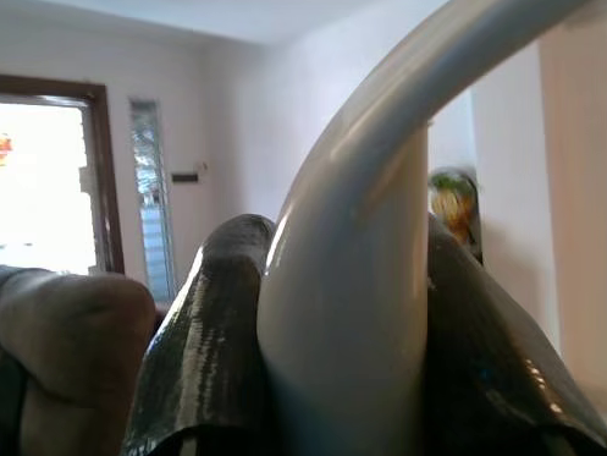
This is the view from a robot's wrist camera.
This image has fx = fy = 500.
Is the long dustpan handle located at (370, 234) more than 3 cm from where the picture was taken?
(A) Yes
(B) No
Answer:
(A) Yes
What depth would a depth sensor at the camera report for the spot at pixel (249, 284)?
(A) 14 cm
(B) 10 cm
(C) 22 cm
(D) 6 cm
Answer:
(D) 6 cm
Distance of the spot at pixel (25, 427) from the lens?
(A) 81 cm
(B) 44 cm
(C) 149 cm
(D) 274 cm
Answer:
(A) 81 cm
How far does the spot at pixel (88, 427) lie from the point of view of this shot?
(A) 122 cm
(B) 77 cm
Answer:
(B) 77 cm
How much farther away does the spot at pixel (61, 393) sit than the spot at pixel (228, 279)?
(A) 41 cm
(B) 73 cm
Answer:
(B) 73 cm
Q: distance between the spot at pixel (249, 284) and the long dustpan handle located at (370, 234)?
(A) 4 cm
(B) 2 cm
Answer:
(B) 2 cm
